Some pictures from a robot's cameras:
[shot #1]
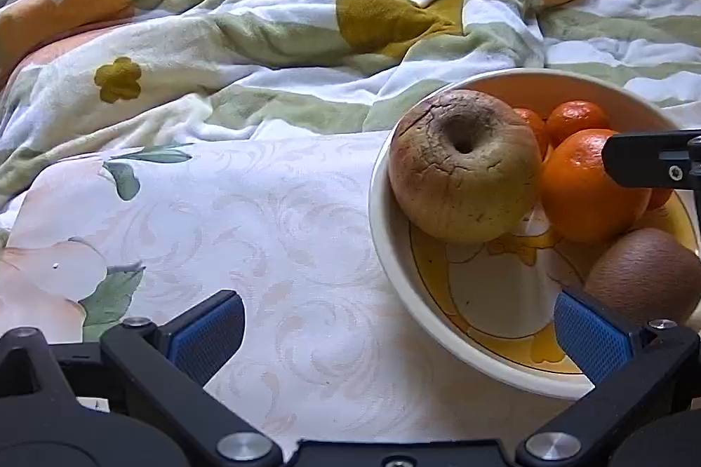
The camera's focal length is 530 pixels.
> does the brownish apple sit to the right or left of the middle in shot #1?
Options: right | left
right
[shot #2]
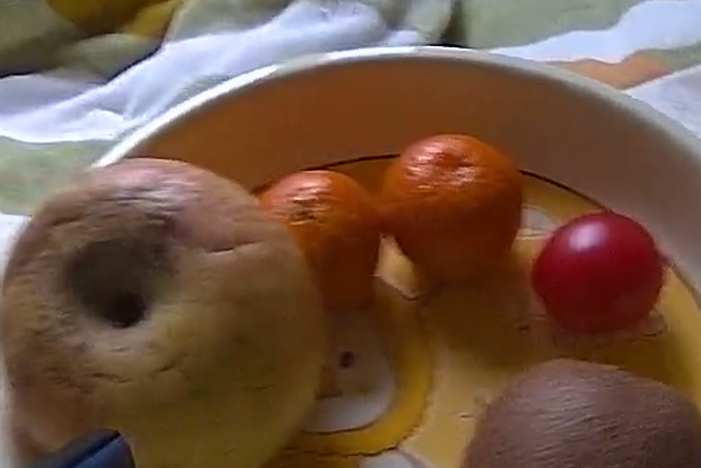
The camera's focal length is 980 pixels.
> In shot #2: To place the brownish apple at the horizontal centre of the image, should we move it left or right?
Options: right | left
right
